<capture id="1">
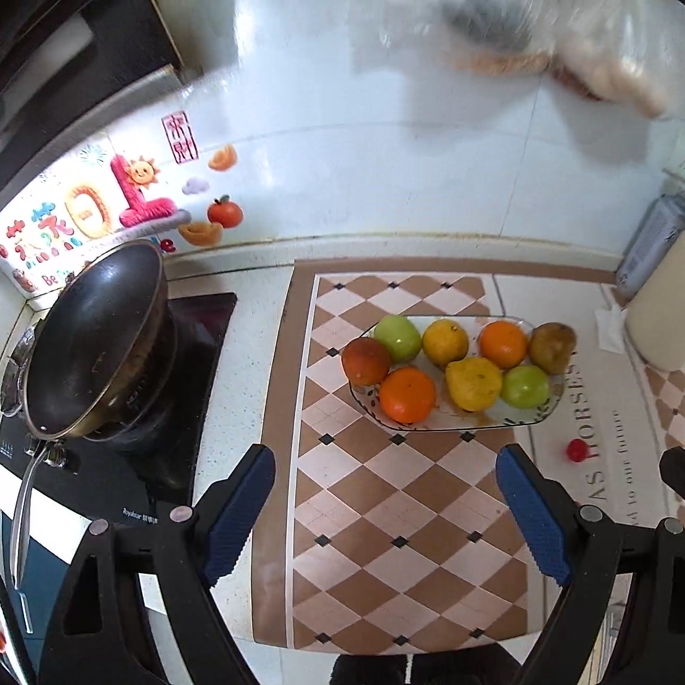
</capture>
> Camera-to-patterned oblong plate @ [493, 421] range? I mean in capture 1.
Relative to the camera, the patterned oblong plate @ [493, 421] sits at a depth of 0.356m.
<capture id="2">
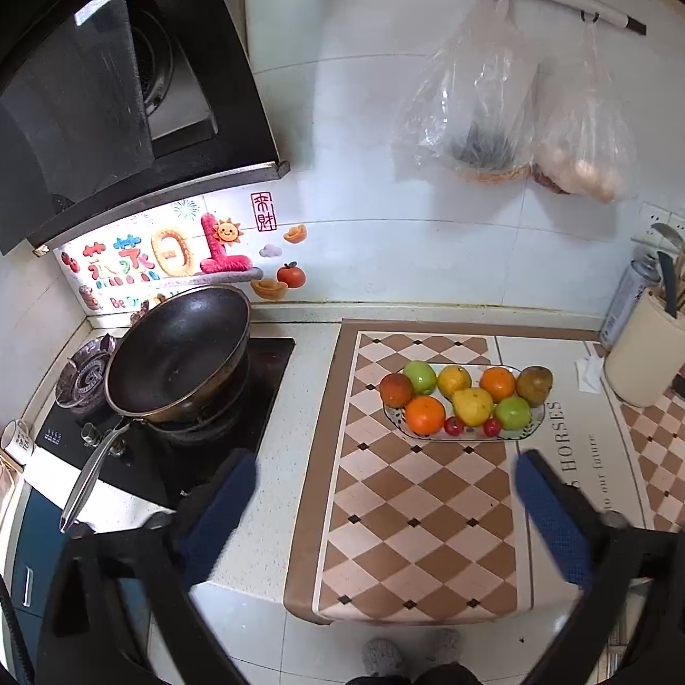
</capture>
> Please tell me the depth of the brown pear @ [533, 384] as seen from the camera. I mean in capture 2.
The brown pear @ [533, 384] is at a depth of 0.474m.
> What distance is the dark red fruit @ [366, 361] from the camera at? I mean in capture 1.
The estimated depth of the dark red fruit @ [366, 361] from the camera is 0.342m.
